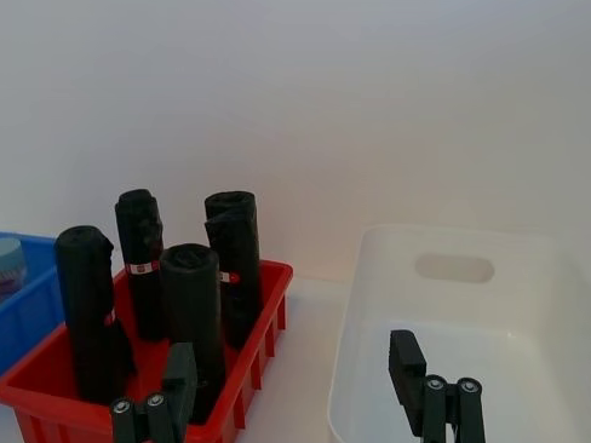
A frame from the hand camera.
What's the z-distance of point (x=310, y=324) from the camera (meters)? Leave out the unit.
0.538
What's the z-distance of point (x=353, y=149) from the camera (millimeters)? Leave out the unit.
545
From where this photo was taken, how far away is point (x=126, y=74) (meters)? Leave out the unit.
0.579
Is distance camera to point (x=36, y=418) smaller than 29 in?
Yes.
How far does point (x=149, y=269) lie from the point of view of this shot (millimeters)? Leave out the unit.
468
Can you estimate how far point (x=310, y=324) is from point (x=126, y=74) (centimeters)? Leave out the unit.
37.7
